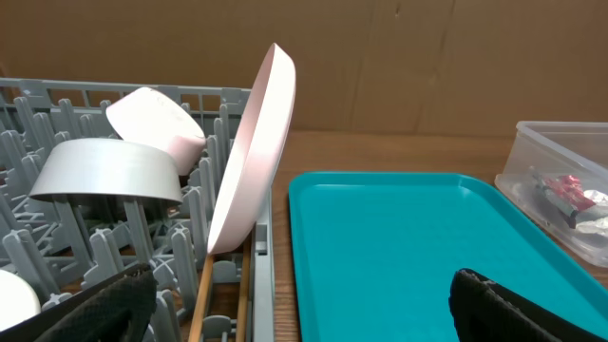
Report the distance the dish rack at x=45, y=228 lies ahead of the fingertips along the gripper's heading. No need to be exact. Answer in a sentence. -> The gripper's remaining advance to be level with the dish rack at x=45, y=228 is 18 cm.
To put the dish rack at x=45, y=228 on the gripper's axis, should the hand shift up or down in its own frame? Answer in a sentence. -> To aim directly at the dish rack at x=45, y=228, the end effector must shift, in its own frame, down.
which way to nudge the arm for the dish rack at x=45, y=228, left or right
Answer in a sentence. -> With respect to the fingers, the dish rack at x=45, y=228 is located on the left.
